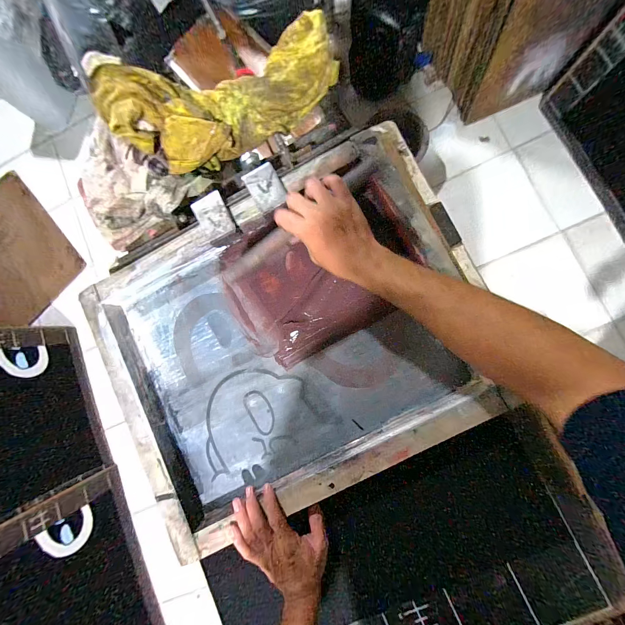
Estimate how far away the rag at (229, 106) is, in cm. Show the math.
Endpoints: (97, 112), (339, 65)
True size ~ 40.8 cm
Apparent size = sqrt((339 - 97)**2 + (112 - 65)**2) = 247 px
Focal length ~ 270 px
Distance from the camera = focal length * true size / apparent size = 270 * 40.8 / 247 = 44.6 cm
